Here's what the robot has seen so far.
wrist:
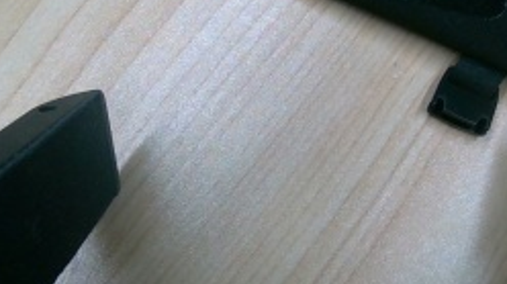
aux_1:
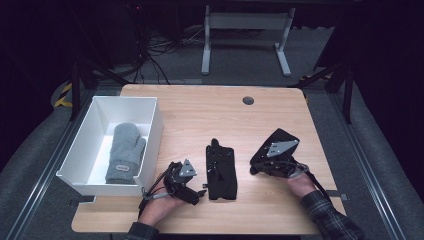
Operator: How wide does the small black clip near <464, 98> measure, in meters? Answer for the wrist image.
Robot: 0.014 metres.
